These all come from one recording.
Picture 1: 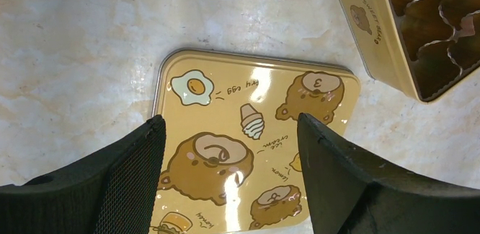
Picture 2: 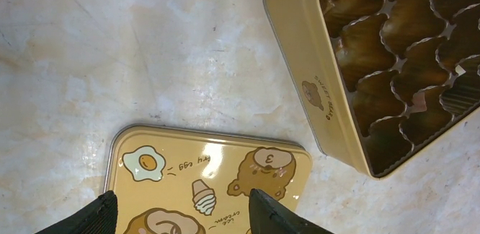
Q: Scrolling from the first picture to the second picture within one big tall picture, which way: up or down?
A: up
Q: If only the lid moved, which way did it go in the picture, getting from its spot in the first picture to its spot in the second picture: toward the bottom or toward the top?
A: toward the bottom
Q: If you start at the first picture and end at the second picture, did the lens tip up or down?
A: up
